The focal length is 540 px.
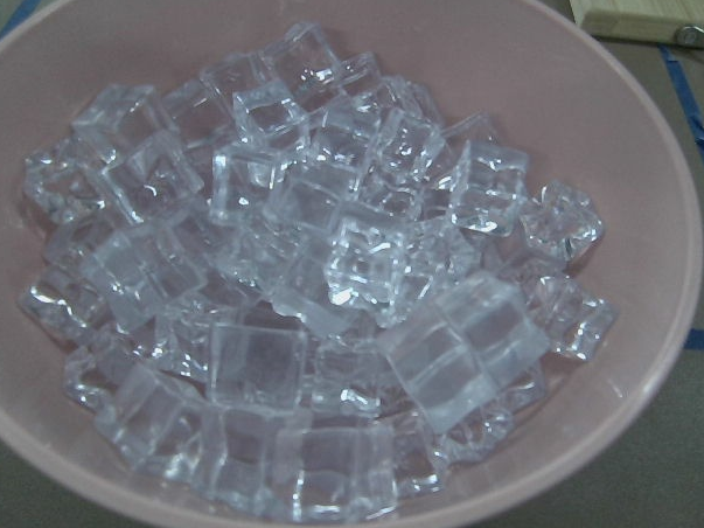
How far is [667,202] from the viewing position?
0.527ft

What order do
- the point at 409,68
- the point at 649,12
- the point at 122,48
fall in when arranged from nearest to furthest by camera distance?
the point at 122,48
the point at 409,68
the point at 649,12

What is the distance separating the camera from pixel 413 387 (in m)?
0.158

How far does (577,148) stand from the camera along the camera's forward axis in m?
0.191

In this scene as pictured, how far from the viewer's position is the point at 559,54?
18.8 cm

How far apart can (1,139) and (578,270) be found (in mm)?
191

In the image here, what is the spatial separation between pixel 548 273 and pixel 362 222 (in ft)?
0.213

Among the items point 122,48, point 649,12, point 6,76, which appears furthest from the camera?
point 649,12

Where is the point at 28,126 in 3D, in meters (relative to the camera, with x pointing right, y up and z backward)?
(-0.104, 0.044, -0.176)

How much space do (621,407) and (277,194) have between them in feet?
0.417

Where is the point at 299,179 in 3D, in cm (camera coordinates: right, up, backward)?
(-1.9, 3.0, -19.5)

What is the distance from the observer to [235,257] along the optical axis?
18.5cm

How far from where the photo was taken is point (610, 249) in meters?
0.178

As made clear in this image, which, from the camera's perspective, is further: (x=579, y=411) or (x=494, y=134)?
(x=494, y=134)

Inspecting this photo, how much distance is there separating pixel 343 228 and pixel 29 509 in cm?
14.2

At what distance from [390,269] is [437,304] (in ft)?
0.070

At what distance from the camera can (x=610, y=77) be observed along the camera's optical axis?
0.582 feet

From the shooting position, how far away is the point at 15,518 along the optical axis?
18.0 cm

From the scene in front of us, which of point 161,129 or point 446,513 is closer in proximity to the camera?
point 446,513

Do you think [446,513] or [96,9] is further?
[96,9]

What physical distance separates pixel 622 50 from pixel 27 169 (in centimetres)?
34.7

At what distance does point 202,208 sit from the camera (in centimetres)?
19.4

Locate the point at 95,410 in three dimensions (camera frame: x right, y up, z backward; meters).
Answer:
(-0.070, -0.040, -0.148)
